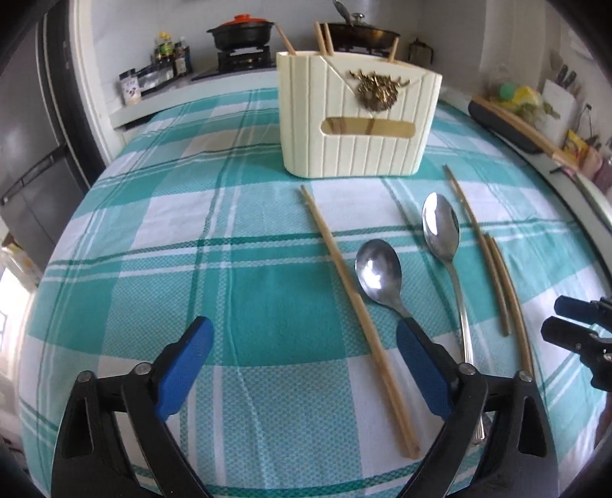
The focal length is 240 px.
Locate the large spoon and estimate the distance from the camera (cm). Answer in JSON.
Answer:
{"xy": [441, 228], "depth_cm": 17.3}

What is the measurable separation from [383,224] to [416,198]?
0.206ft

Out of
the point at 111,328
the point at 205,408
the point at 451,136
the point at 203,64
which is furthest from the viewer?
the point at 203,64

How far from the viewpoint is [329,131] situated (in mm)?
196

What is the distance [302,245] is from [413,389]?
5.00 inches

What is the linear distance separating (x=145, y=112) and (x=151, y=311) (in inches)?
24.65

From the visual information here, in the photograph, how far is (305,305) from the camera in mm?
149

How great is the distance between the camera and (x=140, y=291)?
5.93 inches

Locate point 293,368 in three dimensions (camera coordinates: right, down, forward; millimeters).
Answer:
(-6, 65, 123)

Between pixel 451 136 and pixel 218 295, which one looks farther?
pixel 451 136

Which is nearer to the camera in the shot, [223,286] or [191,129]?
[223,286]

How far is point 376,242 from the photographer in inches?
5.95

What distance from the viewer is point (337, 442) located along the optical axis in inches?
3.73

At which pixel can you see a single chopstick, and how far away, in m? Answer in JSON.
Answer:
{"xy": [356, 307], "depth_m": 0.144}

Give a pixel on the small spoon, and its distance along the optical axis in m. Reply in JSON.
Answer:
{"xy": [379, 274], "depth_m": 0.148}

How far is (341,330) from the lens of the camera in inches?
5.40

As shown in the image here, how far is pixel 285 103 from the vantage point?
7.12 inches

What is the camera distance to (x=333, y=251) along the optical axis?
171 mm

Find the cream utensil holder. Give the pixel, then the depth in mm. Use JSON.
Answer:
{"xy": [358, 126], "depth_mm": 193}

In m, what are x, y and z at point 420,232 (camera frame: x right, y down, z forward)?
(0.102, -0.019, 0.189)

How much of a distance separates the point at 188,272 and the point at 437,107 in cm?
72.4
